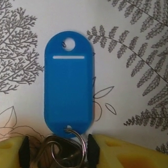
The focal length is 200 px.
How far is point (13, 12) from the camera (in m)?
0.095
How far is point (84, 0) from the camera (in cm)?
9.2
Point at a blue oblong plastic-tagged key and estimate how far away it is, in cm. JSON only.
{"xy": [67, 82], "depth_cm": 9.2}
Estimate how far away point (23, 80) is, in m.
0.096
